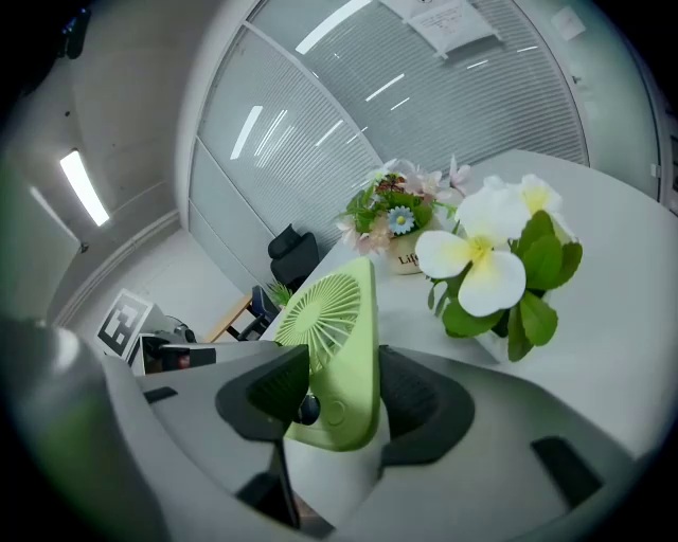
**Compute the depth of the spot at (252, 246) in camera coordinates. A rough figure will do.**
Roughly 1707 mm.

**Say the depth of the spot at (281, 167). A rough figure will do.**
Somewhere near 945 mm.

**Tell me the distance from the viewpoint to the spot at (292, 218). A rough figure will do.**
Somewhere near 1191 mm.

**Depth-wise, which is further back, the spot at (220, 163) or the spot at (264, 268)?**
I'd go with the spot at (264, 268).

